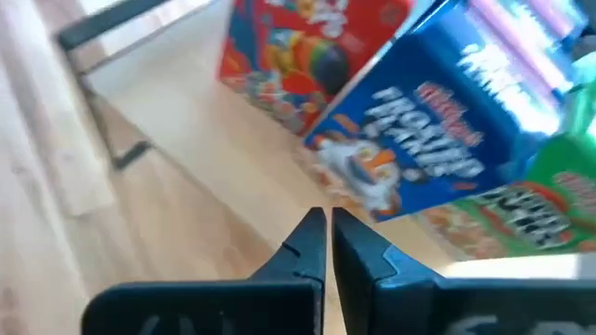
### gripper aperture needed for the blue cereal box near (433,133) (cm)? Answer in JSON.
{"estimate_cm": 7.1}

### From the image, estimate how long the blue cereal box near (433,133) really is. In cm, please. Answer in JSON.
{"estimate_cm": 10.9}

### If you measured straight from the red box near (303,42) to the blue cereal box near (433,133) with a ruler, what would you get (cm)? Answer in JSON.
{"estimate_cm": 7.7}

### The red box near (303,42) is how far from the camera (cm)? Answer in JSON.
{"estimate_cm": 15.1}

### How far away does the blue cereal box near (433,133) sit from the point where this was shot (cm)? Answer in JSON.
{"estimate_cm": 12.8}

